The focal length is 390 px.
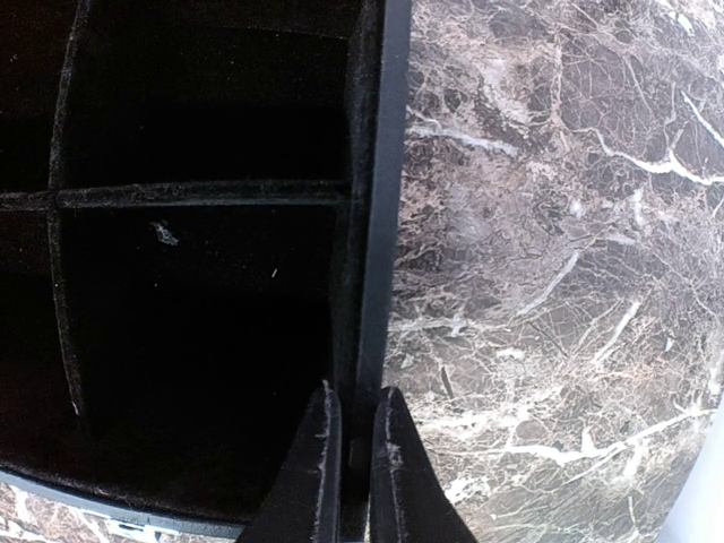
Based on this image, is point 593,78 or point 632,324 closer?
point 593,78

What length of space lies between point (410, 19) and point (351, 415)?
84 mm

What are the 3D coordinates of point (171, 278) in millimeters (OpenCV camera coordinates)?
(-72, 2, 144)

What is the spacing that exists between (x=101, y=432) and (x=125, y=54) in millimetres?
126

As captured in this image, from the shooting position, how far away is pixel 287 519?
43 mm

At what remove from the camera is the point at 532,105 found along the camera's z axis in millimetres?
146

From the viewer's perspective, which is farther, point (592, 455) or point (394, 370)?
point (592, 455)

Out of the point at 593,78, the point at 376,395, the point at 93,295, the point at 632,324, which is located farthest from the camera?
the point at 632,324

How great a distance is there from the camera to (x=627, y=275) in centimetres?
16.2

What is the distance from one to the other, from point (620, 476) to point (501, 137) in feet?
0.728

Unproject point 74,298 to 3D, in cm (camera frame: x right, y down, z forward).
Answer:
(-8.0, 0.7, 9.2)

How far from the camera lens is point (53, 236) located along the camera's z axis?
0.279 ft

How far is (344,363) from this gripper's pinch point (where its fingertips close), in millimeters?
11

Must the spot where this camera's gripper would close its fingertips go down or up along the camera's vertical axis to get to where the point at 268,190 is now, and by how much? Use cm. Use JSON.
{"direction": "up", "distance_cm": 5.0}

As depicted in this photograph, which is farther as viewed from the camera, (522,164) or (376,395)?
(522,164)

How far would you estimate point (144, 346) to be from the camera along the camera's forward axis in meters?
0.132

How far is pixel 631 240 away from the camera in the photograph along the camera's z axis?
16.0 centimetres

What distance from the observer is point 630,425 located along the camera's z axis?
0.178 meters

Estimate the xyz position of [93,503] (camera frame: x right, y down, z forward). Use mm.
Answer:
(-73, 65, 79)

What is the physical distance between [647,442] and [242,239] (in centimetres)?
26.6

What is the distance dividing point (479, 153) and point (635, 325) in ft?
0.416

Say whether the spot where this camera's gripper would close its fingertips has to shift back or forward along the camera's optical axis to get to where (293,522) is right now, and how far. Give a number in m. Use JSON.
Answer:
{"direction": "back", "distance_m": 0.038}

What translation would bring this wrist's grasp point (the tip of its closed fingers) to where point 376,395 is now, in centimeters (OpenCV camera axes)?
(0.4, -0.4, -0.2)

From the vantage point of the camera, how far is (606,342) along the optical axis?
16.7 centimetres

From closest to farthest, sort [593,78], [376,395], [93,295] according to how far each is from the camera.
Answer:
[376,395], [93,295], [593,78]

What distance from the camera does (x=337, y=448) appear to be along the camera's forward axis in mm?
63

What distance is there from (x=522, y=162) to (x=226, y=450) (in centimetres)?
15.6
